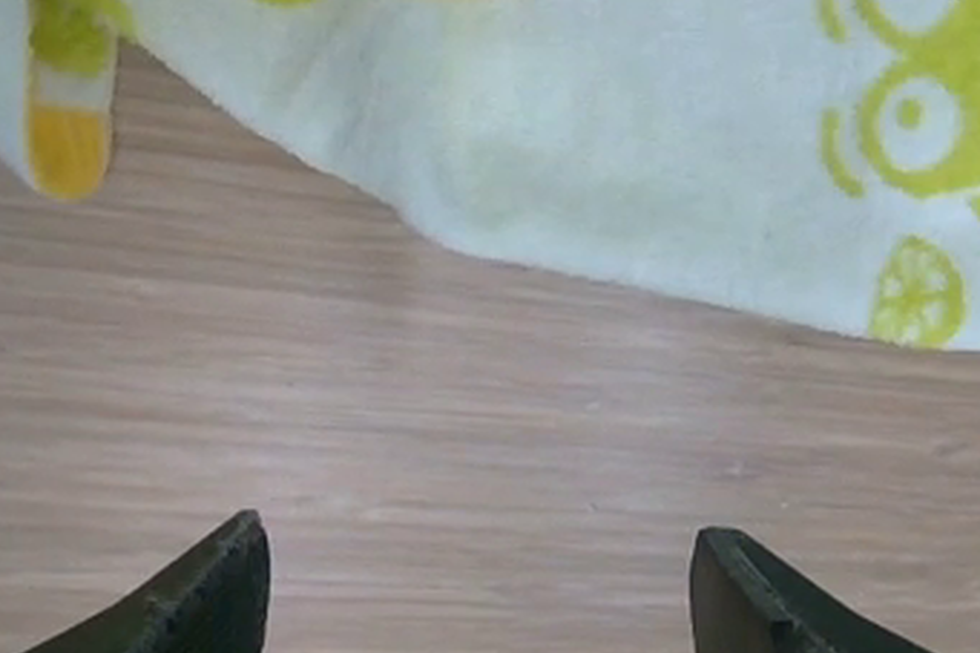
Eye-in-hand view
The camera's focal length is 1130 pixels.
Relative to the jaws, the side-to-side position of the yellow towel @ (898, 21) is 0.10m right.
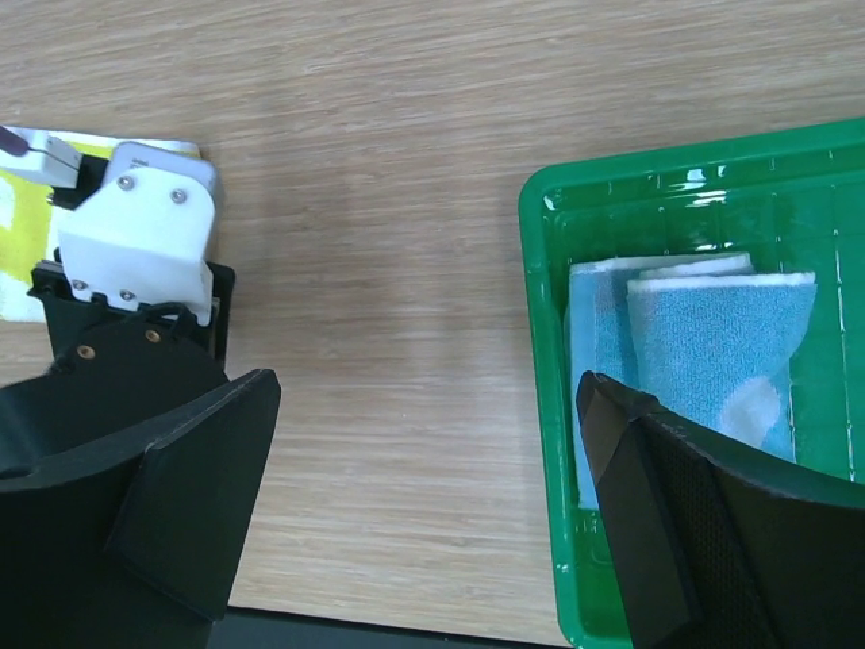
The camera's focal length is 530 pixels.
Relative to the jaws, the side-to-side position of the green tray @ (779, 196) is 0.19m right.
